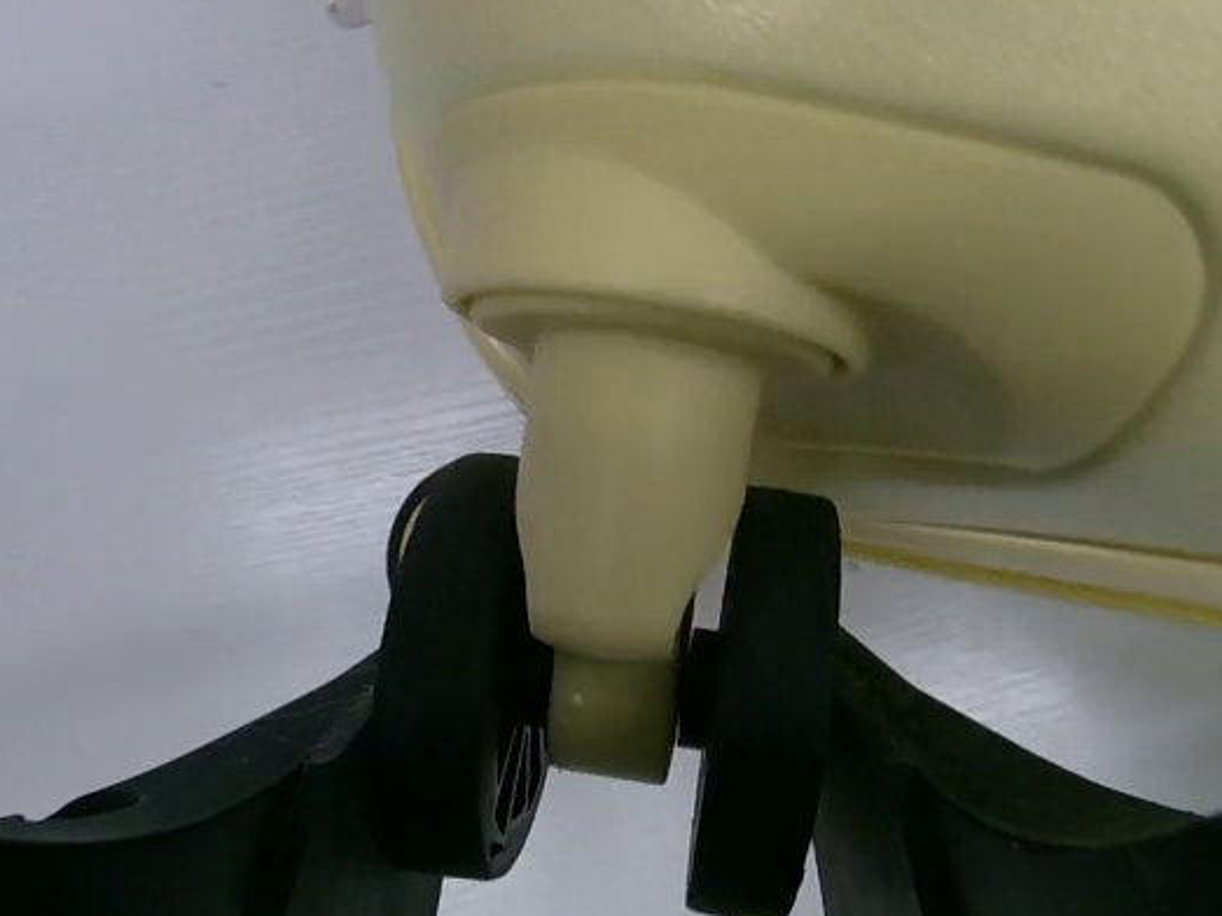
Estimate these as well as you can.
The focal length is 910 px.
The real width of the black-and-cream caster wheel at 456,734 is roughly 2.0 centimeters.
Judging by eye, the black-and-cream caster wheel at 456,734 is 9.4 centimeters from the camera.
End to end, the black-and-cream caster wheel at 456,734 spans about 4.7 centimeters.
